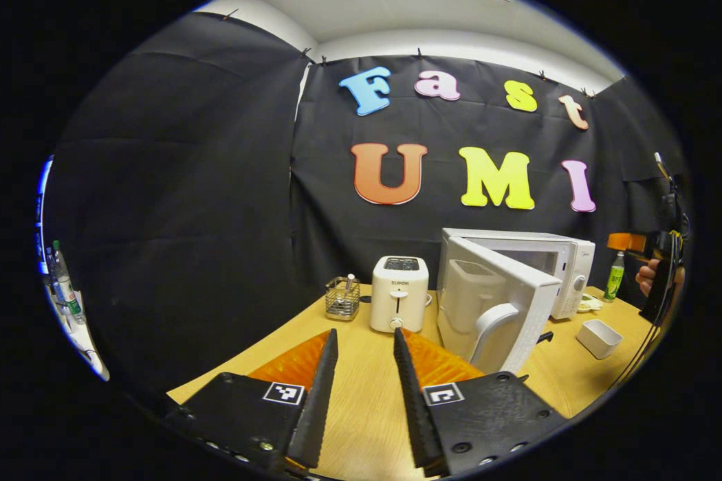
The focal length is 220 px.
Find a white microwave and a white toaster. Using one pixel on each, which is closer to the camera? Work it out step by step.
White microwave: at (559, 255), depth: about 38.7 cm
White toaster: at (400, 275), depth: about 44.4 cm
Comparison: 38.7 < 44.4
Closer: white microwave
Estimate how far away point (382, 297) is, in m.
0.45
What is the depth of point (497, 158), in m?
0.81
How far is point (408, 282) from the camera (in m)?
0.44
